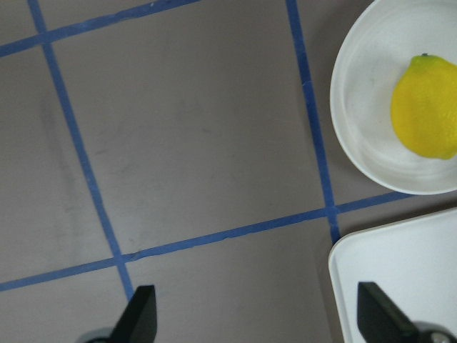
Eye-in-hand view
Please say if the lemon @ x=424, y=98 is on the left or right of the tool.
Right, no doubt.
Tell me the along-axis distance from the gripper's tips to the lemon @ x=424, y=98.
119 mm in the pointing direction.
